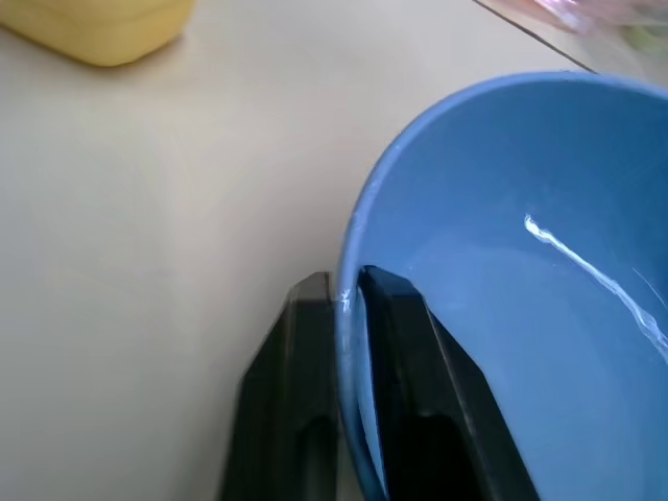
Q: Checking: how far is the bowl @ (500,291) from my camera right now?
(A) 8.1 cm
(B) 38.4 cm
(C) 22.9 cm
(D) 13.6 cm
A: D
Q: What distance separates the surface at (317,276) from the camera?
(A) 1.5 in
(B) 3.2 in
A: B
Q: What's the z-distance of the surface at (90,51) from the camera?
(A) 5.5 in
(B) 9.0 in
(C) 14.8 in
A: A
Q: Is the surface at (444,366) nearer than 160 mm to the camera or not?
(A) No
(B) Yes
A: B
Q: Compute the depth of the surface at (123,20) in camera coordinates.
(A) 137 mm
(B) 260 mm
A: A
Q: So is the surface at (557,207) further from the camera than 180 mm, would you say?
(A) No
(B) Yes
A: A
